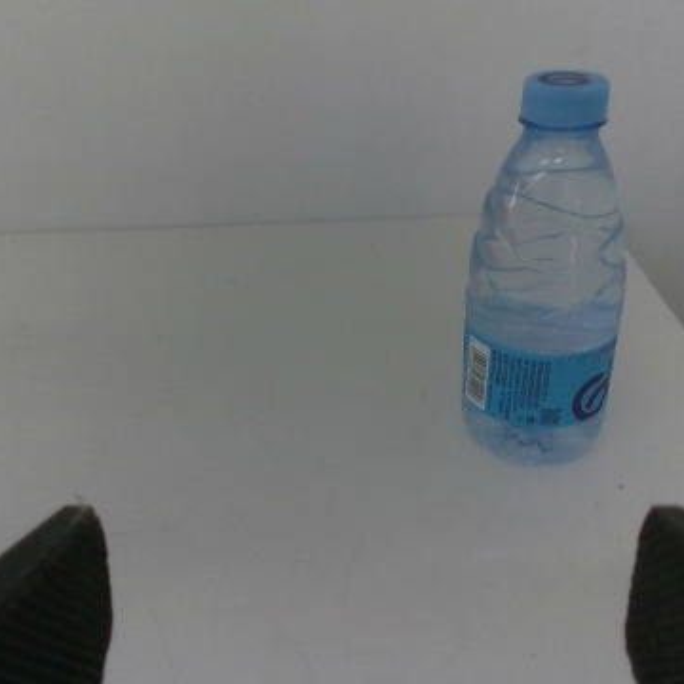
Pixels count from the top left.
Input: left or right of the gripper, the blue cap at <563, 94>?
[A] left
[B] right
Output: [B]
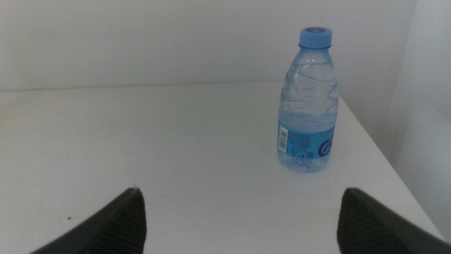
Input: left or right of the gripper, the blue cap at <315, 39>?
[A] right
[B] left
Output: [A]
